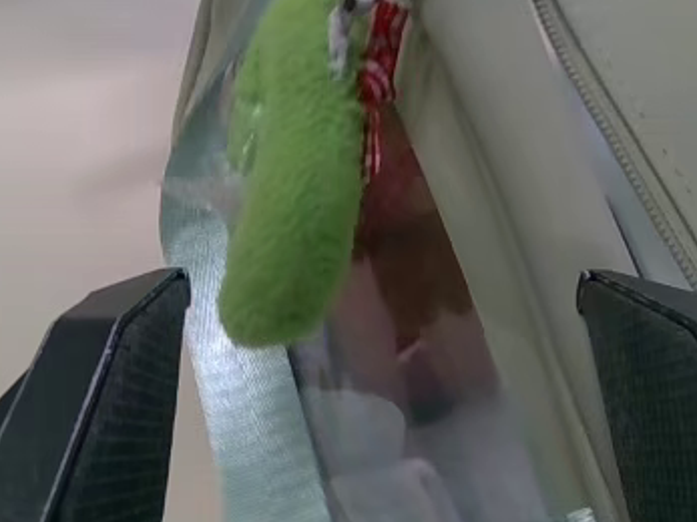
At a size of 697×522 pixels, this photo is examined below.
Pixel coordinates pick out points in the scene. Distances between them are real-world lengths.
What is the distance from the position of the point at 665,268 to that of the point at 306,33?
2.63 inches

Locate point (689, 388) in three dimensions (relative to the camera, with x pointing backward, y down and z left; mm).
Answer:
(-76, 12, -32)

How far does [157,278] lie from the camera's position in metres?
0.092

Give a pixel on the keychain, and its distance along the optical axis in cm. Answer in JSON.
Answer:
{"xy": [288, 191], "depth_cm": 12.6}

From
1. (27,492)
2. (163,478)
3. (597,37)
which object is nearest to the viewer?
(27,492)

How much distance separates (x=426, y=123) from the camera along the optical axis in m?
0.123

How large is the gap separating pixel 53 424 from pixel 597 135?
8.4cm

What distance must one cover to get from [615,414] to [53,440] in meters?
0.061

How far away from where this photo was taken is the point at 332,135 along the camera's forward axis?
4.98 inches

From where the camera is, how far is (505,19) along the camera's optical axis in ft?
0.375

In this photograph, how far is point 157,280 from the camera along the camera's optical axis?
91 mm

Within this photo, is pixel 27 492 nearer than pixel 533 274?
Yes

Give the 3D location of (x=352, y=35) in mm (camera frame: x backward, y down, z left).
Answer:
(-127, -36, -1)

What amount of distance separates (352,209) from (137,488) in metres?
0.065

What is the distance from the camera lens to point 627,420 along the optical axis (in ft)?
0.290

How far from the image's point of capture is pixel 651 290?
89 mm

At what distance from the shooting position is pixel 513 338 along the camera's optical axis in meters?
0.110

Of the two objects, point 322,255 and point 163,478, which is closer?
point 163,478
